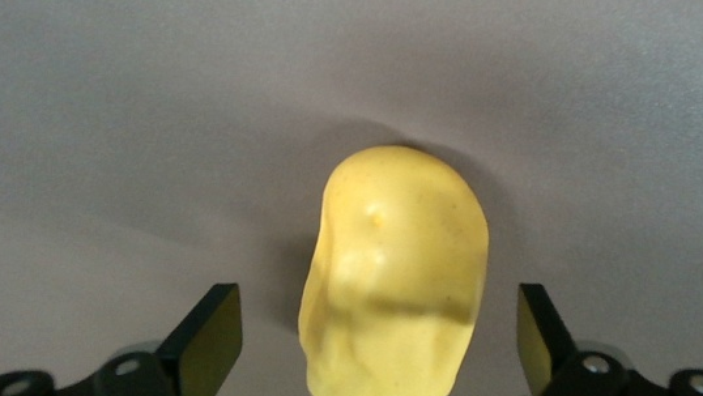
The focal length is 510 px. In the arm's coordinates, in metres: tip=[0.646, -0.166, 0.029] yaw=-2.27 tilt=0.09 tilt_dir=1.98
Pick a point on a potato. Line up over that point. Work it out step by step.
Potato: pixel (393, 301)
Where the gripper would land: (379, 319)
Gap right in the picture ~ 0.007 m
Gap up in the picture ~ 0.019 m
Picture right, in the arm's axes = (cos(yaw), sin(yaw)) = (cos(-2.27), sin(-2.27)) = (-0.644, -0.765)
Picture up, in the arm's axes = (-sin(yaw), cos(yaw)) = (0.765, -0.644)
Move = gap right * picture right + gap up * picture up = 0.007 * (-0.644, -0.765) + 0.019 * (0.765, -0.644) = (0.010, -0.018) m
Goal = tip + move = (0.646, -0.166) + (0.010, -0.018) = (0.656, -0.184) m
Distance to move = sqrt(0.010**2 + (-0.018)**2) = 0.021 m
Lined up already (within 0.02 m)? 0.021 >= 0.02, so no
